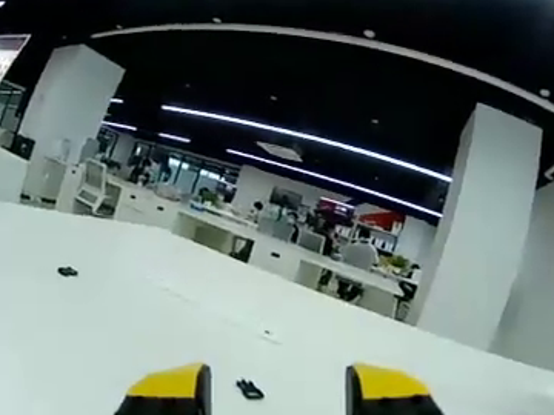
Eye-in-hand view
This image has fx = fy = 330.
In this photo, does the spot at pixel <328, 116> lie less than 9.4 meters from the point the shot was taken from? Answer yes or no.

Yes

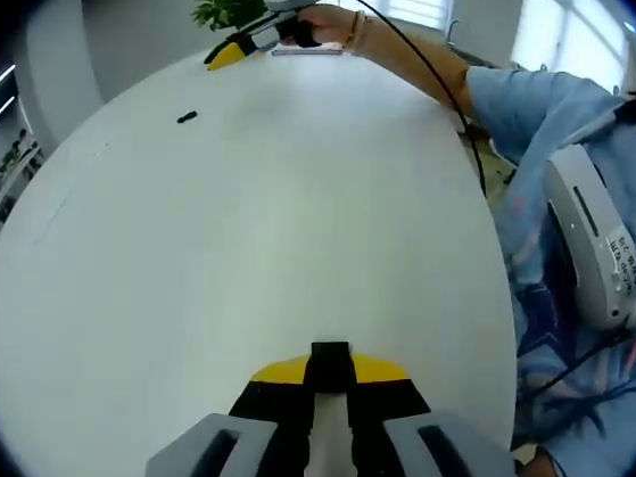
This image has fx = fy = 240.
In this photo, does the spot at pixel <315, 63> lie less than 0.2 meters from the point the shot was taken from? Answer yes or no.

No

